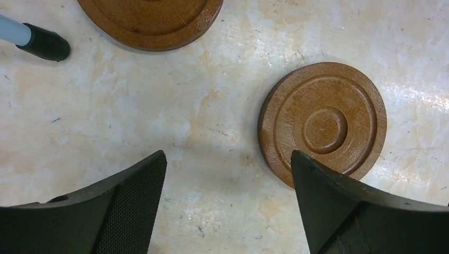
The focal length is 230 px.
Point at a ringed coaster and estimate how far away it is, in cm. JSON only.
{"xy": [323, 116], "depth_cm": 18.9}
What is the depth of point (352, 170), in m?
0.194
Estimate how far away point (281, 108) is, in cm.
18.0
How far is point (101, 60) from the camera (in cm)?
17.1
